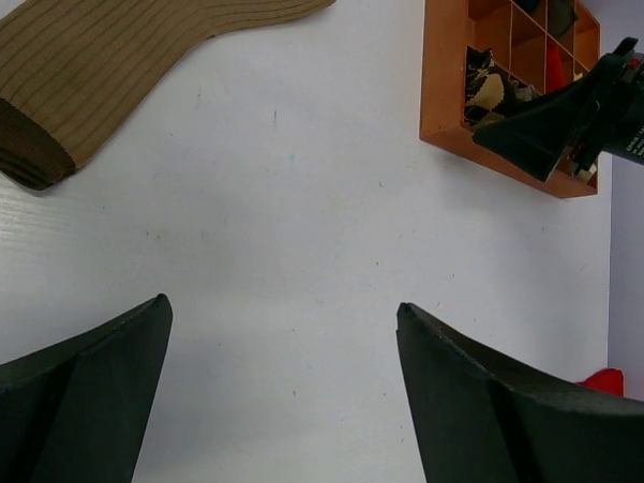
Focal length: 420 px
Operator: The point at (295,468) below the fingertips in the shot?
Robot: Yep.
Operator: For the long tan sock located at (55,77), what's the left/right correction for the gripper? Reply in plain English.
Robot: 13.5 cm left to line up with the long tan sock located at (55,77).
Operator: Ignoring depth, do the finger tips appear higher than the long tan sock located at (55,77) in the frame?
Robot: Nope.
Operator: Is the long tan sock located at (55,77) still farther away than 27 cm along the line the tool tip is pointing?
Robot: nope
